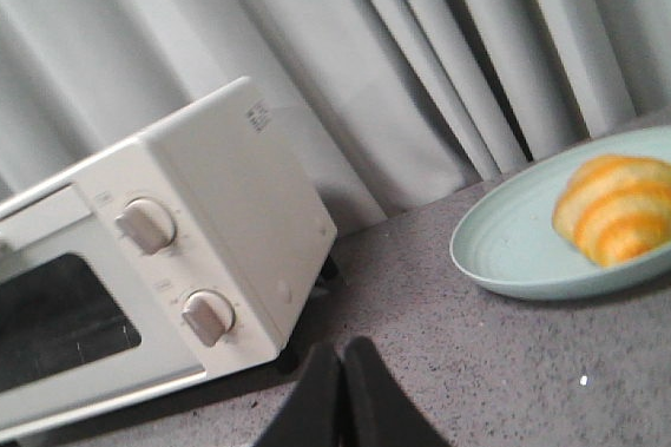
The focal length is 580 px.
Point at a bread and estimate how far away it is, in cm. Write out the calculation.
Location: (624, 210)
Edges: (583, 255), (663, 160)
Apparent span = sqrt((663 - 583)^2 + (255 - 160)^2) = 124 px
True span ≈ 7.3 cm
Depth = focal length * true span / apparent span = 580 * 7.3 / 124 = 34.1 cm
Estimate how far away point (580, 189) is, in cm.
37.0
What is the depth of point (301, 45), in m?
0.59
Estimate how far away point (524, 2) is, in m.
0.55
